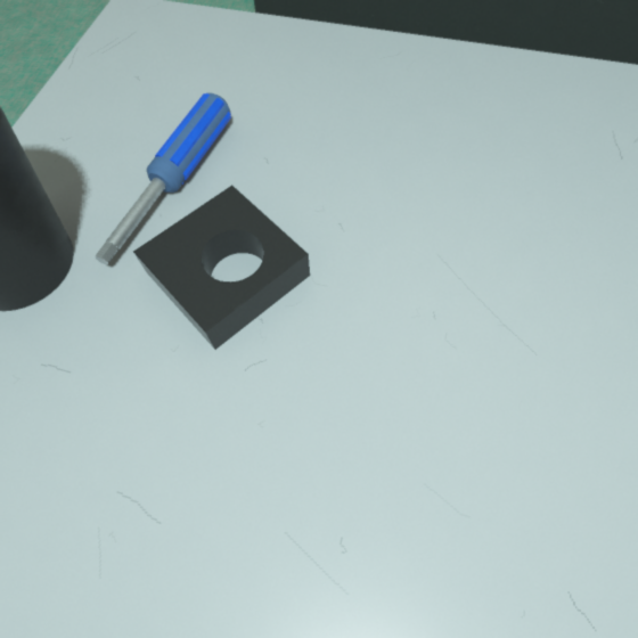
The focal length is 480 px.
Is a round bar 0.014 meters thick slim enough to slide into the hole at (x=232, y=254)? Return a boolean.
true
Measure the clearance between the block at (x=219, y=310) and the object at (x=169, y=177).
0.014 meters
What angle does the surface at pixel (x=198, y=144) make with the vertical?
23 deg
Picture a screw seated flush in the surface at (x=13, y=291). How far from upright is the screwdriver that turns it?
82 deg
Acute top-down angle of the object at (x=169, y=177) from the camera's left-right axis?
66 deg
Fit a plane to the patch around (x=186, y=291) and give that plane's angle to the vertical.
90 deg
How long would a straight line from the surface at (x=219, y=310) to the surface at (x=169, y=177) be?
0.093 meters
